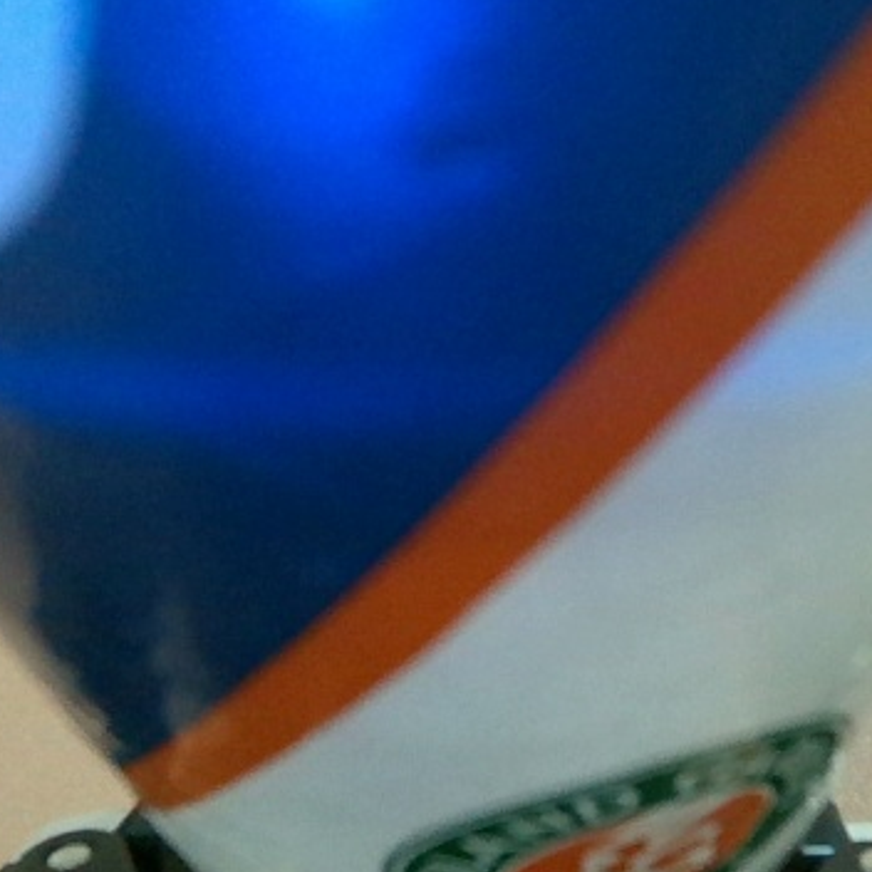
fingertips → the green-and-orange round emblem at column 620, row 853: 5 cm
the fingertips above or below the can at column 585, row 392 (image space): Below
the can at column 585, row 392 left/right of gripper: Right
